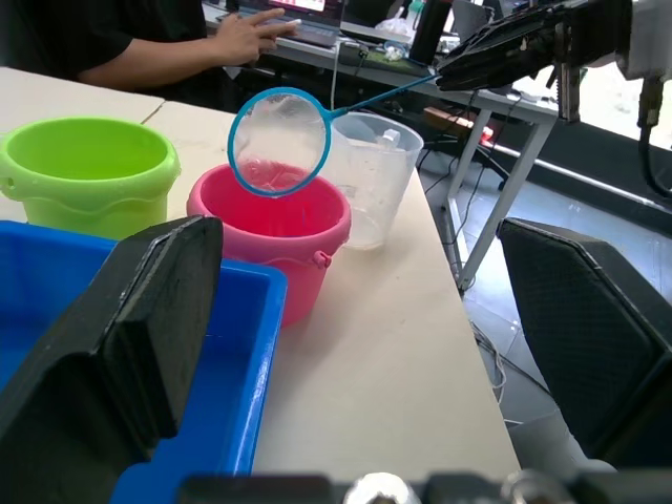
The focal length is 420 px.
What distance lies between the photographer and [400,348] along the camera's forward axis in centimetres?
31.8

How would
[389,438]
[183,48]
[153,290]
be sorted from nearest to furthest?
[153,290]
[389,438]
[183,48]

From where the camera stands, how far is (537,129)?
3.531 feet

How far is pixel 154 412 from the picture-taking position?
0.067m

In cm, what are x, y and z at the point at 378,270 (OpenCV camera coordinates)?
(4.4, 1.6, 40.1)

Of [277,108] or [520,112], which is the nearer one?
[277,108]

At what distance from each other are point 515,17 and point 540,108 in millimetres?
836

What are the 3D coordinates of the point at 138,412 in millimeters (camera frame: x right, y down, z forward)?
(-30, 24, 63)

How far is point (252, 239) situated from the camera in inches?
9.77

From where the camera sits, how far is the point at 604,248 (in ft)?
0.236

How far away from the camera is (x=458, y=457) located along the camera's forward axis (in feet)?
0.826

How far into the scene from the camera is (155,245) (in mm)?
71

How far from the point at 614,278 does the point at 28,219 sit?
0.318 m

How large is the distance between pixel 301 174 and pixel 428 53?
86.9 centimetres

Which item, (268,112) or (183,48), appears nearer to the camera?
(268,112)

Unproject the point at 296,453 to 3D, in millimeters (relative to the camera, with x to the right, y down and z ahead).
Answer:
(-20, 112, 233)

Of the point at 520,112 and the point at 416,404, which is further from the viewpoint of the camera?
the point at 520,112

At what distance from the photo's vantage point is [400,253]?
17.13 inches

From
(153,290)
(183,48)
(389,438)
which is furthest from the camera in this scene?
(183,48)

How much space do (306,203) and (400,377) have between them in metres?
0.147

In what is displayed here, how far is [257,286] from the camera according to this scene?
0.232 m

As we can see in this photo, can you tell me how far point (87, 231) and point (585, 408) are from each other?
287 millimetres
